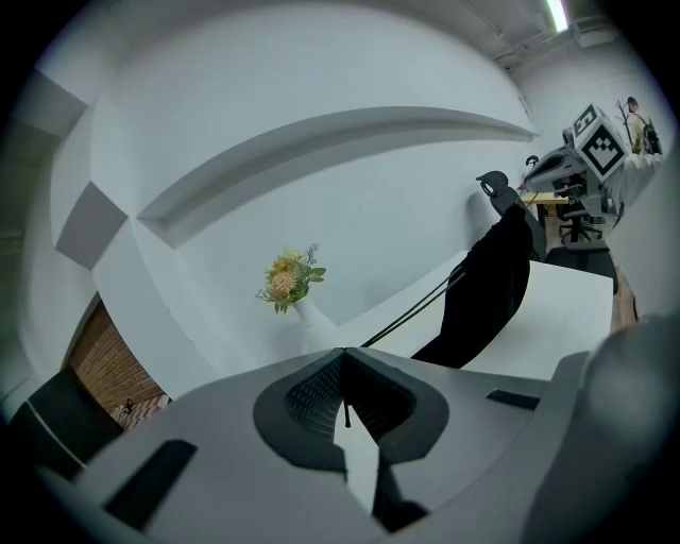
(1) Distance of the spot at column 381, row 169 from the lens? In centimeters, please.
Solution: 69.0 cm.
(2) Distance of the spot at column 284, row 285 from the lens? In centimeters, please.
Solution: 34.6 cm.
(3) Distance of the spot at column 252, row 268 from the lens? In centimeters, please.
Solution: 61.8 cm.
